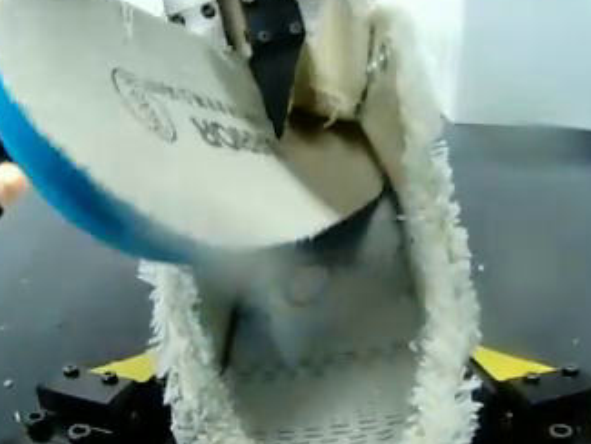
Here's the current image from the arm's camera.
Find the distance between the spot at column 506, row 55 and the camera. Reply in plain English. -> From the look of it, the spot at column 506, row 55 is 27.9 cm from the camera.
Let me know the depth of the spot at column 304, row 50. Reply in plain English. -> The spot at column 304, row 50 lies at roughly 13.4 cm from the camera.
does the spot at column 510, row 364 exceed 11 cm in distance from the camera -> No.
Say the depth of the spot at column 324, row 332. Reply in plain English. -> The z-distance from the camera to the spot at column 324, row 332 is 11.5 cm.
Calculate the distance from the spot at column 317, row 393 to the spot at column 510, row 364. Reply in plain English. -> Taking depth into account, the spot at column 317, row 393 and the spot at column 510, row 364 are 5.3 cm apart.
is the spot at column 568, row 161 behind the spot at column 317, row 393 depth-wise -> Yes.
